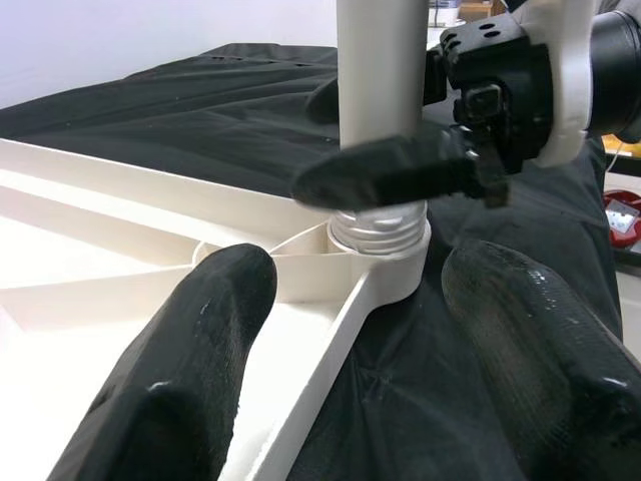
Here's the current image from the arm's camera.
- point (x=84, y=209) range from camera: 263 millimetres
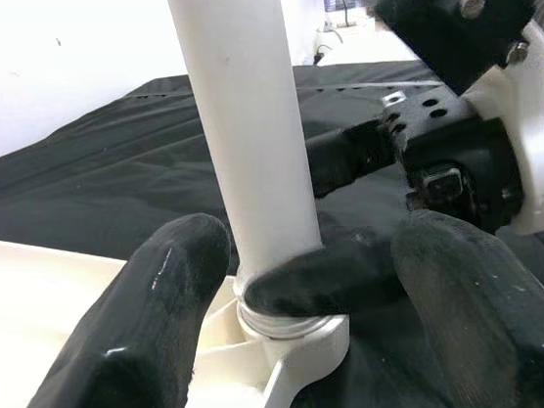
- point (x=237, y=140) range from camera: 139 millimetres
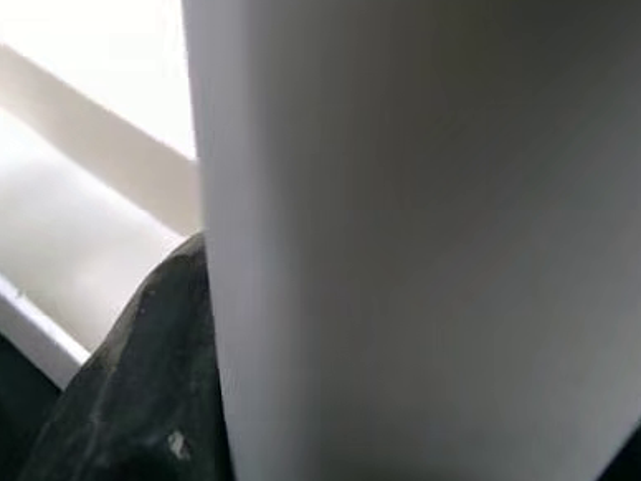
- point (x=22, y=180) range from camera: 215 millimetres
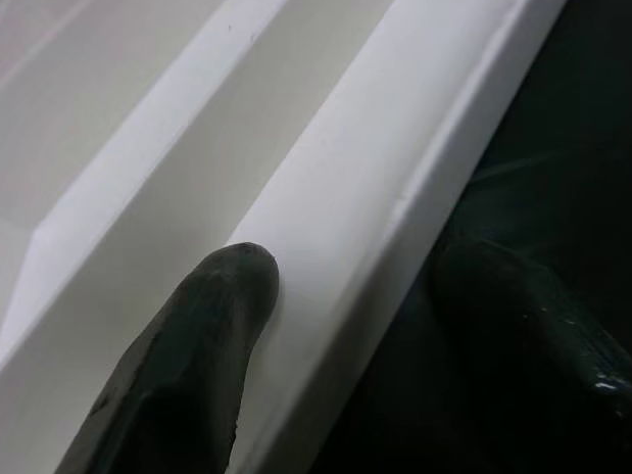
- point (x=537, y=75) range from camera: 116 millimetres
